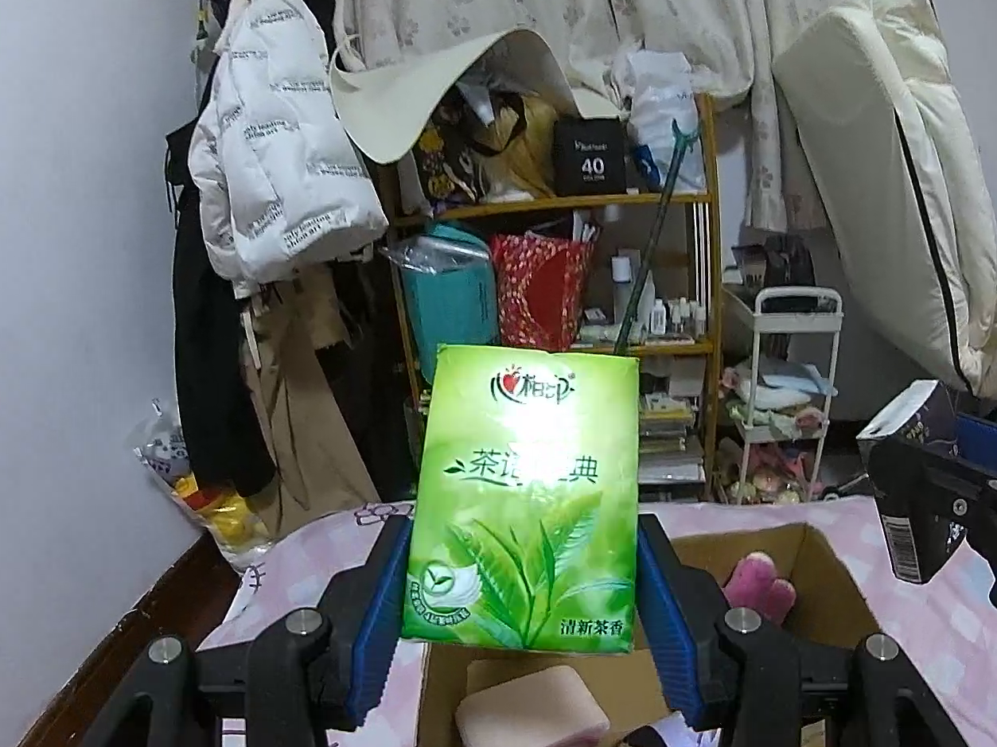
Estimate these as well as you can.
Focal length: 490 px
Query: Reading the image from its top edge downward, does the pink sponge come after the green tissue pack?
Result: Yes.
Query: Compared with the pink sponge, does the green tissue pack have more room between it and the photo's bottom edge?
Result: Yes.
